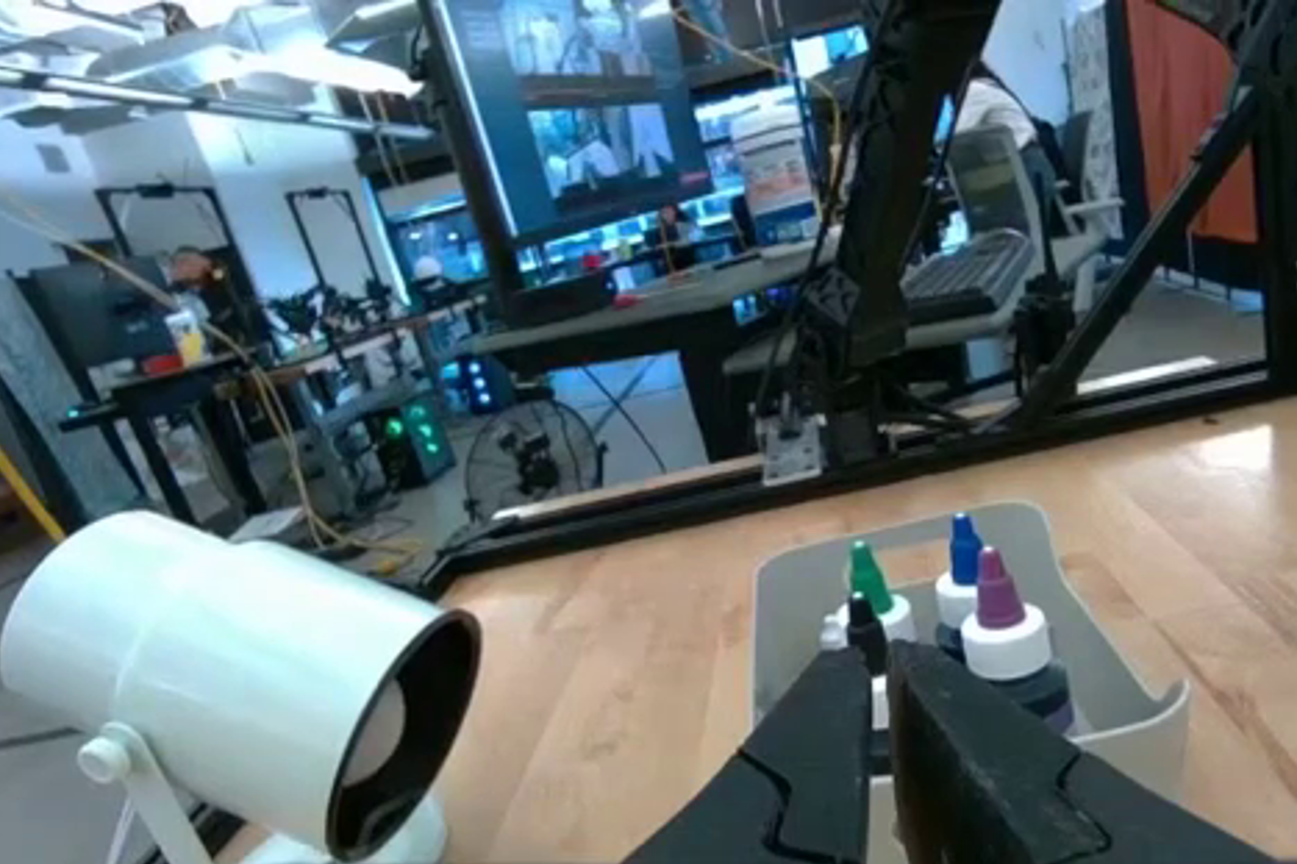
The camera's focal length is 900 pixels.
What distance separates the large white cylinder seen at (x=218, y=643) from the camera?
0.342 meters

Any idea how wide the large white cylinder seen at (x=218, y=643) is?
0.099 meters

